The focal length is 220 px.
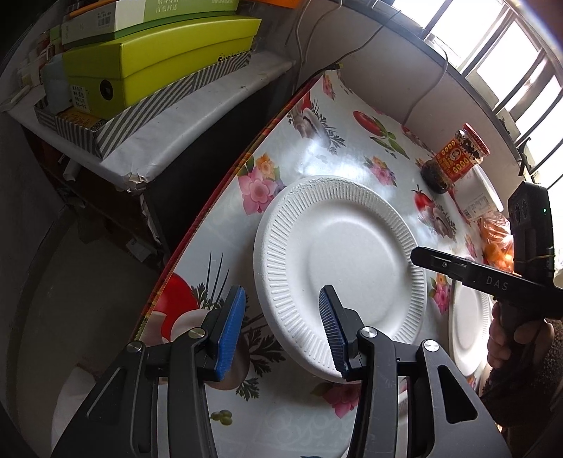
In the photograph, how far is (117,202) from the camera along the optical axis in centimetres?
39.9

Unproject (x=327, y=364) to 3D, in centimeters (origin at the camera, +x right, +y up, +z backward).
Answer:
(3.1, -8.3, -12.1)

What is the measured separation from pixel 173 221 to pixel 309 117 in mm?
254

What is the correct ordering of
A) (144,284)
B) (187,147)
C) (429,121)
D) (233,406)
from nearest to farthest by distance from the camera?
(233,406) → (187,147) → (429,121) → (144,284)

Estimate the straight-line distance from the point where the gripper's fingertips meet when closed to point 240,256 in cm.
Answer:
4.0

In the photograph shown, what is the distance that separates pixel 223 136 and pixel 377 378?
0.338 meters

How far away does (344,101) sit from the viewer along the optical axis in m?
0.326

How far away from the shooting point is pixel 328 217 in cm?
18.2

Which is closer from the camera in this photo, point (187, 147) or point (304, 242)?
point (304, 242)

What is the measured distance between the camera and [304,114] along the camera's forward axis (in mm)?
229

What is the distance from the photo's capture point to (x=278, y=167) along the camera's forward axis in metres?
0.190

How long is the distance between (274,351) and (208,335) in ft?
0.231

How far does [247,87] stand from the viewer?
10.71 inches

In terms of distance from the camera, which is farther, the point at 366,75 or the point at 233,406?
the point at 366,75

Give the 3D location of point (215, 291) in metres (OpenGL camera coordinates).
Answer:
(-0.042, -0.035, -0.133)

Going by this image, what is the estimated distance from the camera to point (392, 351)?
63mm

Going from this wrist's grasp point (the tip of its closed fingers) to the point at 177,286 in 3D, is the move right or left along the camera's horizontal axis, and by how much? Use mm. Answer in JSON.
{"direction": "left", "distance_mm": 62}

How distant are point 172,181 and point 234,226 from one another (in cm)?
14.1

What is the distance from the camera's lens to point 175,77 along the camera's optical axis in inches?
6.82

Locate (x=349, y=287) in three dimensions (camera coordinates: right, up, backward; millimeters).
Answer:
(56, -41, -164)

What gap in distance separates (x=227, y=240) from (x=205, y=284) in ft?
0.113

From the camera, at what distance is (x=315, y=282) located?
0.508ft

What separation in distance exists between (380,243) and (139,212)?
0.473 metres

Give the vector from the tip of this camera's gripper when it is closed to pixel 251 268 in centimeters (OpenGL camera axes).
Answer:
(-2.0, 1.2, -2.0)

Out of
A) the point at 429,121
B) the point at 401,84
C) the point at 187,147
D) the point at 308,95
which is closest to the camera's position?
the point at 187,147

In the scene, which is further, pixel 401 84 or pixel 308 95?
pixel 401 84

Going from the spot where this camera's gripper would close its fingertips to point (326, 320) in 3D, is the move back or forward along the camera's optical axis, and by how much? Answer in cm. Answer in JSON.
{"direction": "back", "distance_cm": 2.9}
